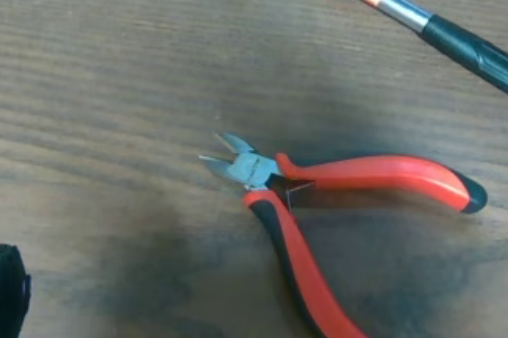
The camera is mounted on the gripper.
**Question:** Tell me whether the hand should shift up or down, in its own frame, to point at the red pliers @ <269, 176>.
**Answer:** For pointing at the red pliers @ <269, 176>, the required vertical shift in gripper coordinates is down.

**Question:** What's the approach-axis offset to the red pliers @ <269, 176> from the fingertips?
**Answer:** Counting only the direction the gripper points, the red pliers @ <269, 176> is ahead of the jaw tips by 90 mm.

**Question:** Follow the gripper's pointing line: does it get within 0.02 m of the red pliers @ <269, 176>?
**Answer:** Nope

